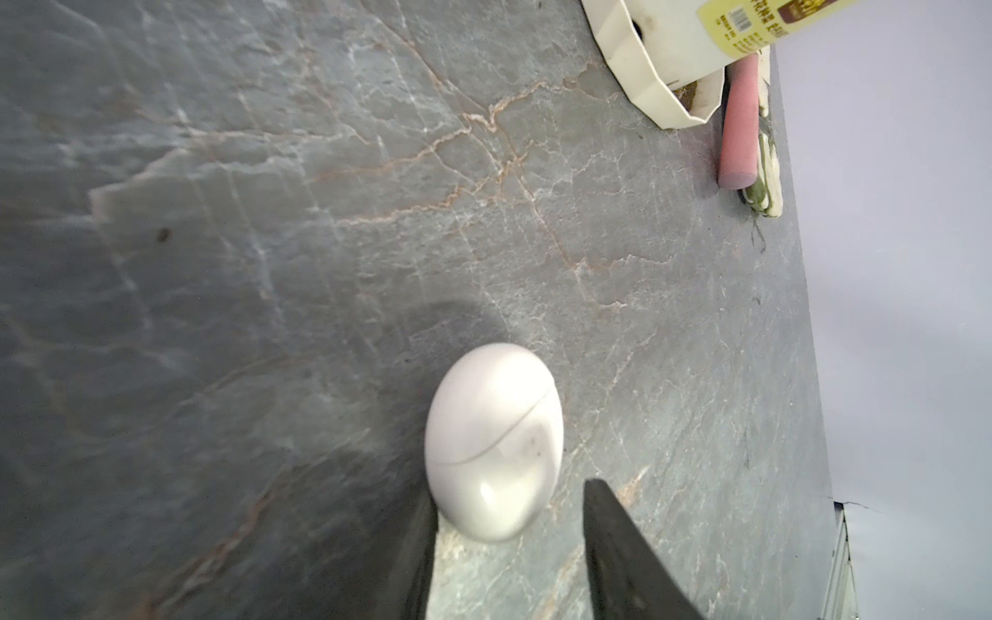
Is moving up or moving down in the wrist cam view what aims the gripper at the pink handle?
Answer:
up
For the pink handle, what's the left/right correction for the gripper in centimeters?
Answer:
right by 18.5
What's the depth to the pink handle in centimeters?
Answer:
27.0
